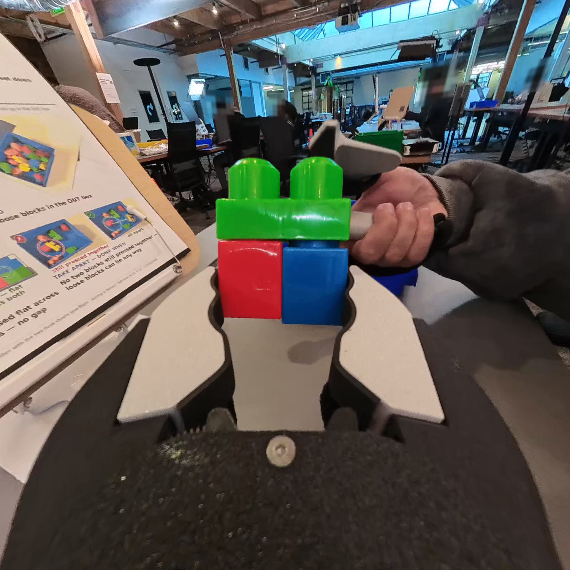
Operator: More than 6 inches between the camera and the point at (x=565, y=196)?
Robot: yep
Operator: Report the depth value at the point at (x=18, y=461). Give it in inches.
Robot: 9.9 inches
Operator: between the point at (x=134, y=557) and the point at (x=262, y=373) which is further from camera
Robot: the point at (x=262, y=373)
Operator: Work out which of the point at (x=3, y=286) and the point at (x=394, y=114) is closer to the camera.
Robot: the point at (x=3, y=286)
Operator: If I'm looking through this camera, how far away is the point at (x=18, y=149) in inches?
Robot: 9.0 inches
